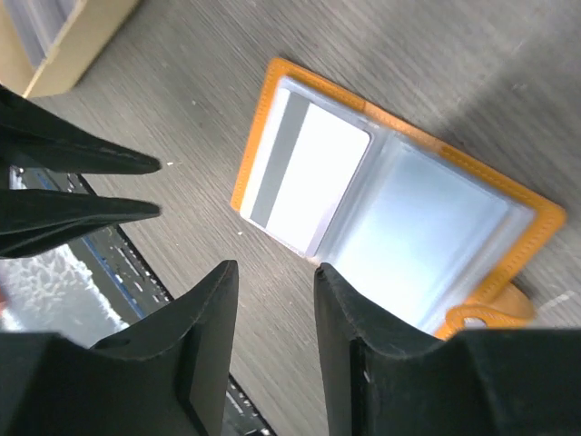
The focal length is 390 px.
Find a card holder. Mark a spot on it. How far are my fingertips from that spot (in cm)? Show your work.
Where the fingertips would meet: pixel (273, 270), depth: about 14.9 cm
Card holder: pixel (386, 206), depth: about 19.6 cm
Ahead = object depth - fingertip depth = 19.6 - 14.9 = 4.7 cm
Right of the fingertips: about 5.6 cm
Down from the fingertips: about -2.6 cm
Distance = sqrt(ahead^2 + right^2 + down^2) = sqrt(4.7^2 + 5.6^2 + (-2.6)^2) = 7.8 cm
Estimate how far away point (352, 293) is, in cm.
10.7
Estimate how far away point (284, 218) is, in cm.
23.6
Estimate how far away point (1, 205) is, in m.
0.154
